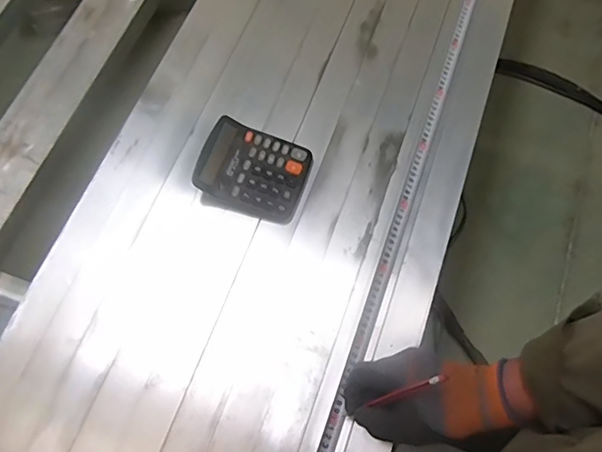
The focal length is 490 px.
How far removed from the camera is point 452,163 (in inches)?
28.45

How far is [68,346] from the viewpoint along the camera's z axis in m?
0.624

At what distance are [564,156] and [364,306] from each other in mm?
1237

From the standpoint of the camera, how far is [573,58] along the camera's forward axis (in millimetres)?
1669

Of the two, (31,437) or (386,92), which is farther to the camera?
(386,92)

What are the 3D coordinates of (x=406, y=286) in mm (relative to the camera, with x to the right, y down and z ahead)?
(139, 79, 649)

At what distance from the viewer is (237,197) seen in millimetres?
669

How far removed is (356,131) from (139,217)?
1.109ft

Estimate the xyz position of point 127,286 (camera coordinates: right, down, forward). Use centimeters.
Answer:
(-23.2, 8.1, 65.9)

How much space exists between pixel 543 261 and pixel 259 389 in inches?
45.20

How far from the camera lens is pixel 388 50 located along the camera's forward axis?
2.588 ft

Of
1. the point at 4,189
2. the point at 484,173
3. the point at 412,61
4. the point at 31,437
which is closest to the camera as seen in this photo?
the point at 31,437

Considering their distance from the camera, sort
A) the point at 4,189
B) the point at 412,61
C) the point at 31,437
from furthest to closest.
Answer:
the point at 412,61 > the point at 4,189 > the point at 31,437

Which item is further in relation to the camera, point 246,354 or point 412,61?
point 412,61

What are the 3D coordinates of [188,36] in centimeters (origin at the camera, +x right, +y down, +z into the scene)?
(-17.8, -29.8, 77.5)

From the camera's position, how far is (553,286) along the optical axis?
1417mm

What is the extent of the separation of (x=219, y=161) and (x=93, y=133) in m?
1.026

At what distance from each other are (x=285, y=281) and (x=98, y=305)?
0.816 feet

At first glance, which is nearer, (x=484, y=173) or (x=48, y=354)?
(x=48, y=354)

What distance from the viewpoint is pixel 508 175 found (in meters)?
1.534

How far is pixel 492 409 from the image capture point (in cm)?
47.3

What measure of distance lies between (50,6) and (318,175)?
4.488 feet

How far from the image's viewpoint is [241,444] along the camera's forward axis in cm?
58.2
